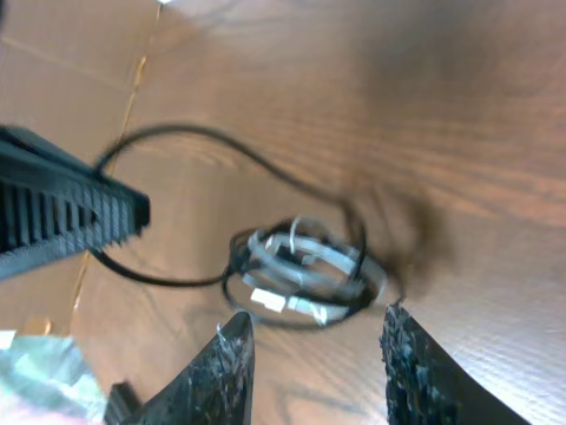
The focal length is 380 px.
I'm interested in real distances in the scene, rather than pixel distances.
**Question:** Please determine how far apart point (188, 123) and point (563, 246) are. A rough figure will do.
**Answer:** 59 centimeters.

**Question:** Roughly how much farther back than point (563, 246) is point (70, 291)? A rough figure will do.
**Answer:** 70 centimeters.

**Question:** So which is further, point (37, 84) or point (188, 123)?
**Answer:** Point (37, 84).

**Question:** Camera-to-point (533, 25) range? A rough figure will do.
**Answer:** 27 centimeters.

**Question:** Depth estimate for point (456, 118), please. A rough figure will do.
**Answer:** 30 centimeters.

